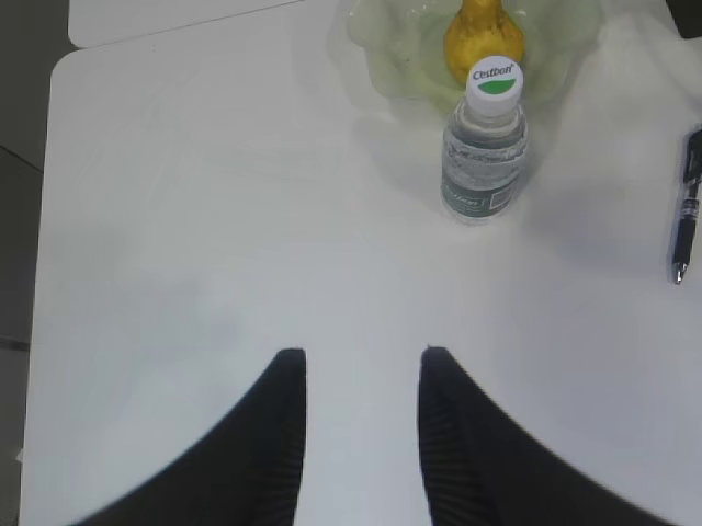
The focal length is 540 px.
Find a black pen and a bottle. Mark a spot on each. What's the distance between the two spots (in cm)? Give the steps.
Black pen: pixel (693, 169), depth ≈ 44.8 cm
Bottle: pixel (484, 158), depth ≈ 36.1 cm
Gap across the image ≈ 19.3 cm
Depth gap = 44.8 - 36.1 = 8.7 cm
Total distance = √(gap across the image² + depth gap²) = √(19.3² + 8.7²) = 21.2 cm
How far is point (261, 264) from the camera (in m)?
0.490
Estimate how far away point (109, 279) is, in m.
0.511
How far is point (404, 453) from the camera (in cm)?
41.9
